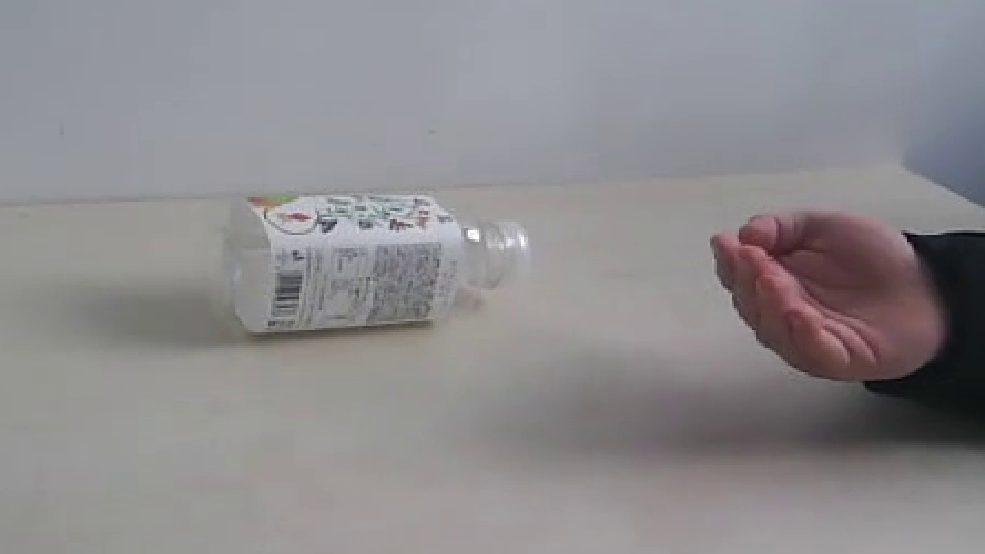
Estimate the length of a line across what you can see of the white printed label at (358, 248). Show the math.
Actual size ≈ 6.9 cm
Endpoints: (356, 196), (361, 324)
Size in pixels = √((361 − 356)² + (324 − 196)²) = 128 px
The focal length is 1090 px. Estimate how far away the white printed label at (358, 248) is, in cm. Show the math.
Depth = focal length × actual size ÷ size in pixels = 1090 × 6.9 ÷ 128 = 58.8 cm
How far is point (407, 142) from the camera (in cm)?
74.8
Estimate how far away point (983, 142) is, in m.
1.089
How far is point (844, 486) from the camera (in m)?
0.551
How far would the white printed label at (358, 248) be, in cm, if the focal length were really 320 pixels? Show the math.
Depth = focal length × actual size ÷ size in pixels = 320 × 6.9 ÷ 128 = 17.2 cm
